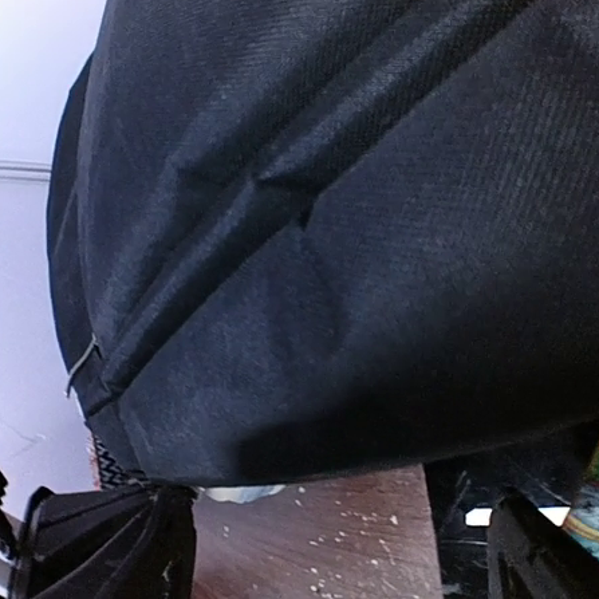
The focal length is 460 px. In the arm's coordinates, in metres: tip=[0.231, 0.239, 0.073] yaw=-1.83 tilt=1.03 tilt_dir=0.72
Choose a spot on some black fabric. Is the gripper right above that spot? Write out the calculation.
Black fabric: pixel (397, 209)
Spot straight below the gripper: (490, 459)
Offset right in the image ≈ 0.044 m (as if seen from straight overhead; perspective puts the point's pixel left of the landing spot)
Offset up in the image ≈ 0.057 m
Image right, in the arm's axes = (cos(yaw), sin(yaw)) = (cos(-1.83), sin(-1.83)) = (-0.256, -0.967)
Image up, in the arm's axes = (-sin(yaw), cos(yaw)) = (0.967, -0.256)
Move = offset right × image right + offset up × image up = 0.044 × (-0.256, -0.967) + 0.057 × (0.967, -0.256) = (0.044, -0.057) m
New position = tip + move = (0.231, 0.239) + (0.044, -0.057) = (0.275, 0.182) m
Distance to move = √(0.044² + (-0.057)²) = 0.072 m
Lined up (within 0.02 m)? 0.072 ≥ 0.02, so no
